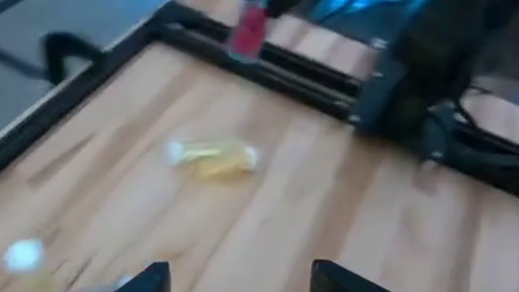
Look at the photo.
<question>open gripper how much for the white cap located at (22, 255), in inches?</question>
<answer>About 1.2 in, judging by the image.</answer>
